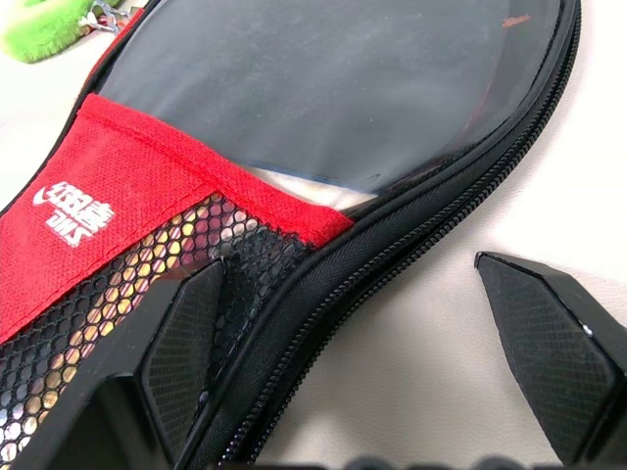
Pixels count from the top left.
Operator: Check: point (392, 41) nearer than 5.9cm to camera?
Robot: nope
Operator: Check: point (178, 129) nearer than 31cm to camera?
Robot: yep
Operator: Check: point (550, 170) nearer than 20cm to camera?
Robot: yep
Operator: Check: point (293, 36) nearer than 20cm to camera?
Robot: yep
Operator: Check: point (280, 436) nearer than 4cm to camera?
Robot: nope
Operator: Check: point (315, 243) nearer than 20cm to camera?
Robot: yep
